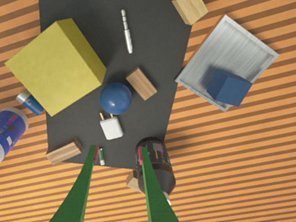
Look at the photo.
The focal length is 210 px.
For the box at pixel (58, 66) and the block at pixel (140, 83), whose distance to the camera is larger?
the block
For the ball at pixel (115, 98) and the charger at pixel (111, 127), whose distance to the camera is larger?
the charger
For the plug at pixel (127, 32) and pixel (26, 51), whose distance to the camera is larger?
the plug at pixel (127, 32)
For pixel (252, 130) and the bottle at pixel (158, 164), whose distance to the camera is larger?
pixel (252, 130)
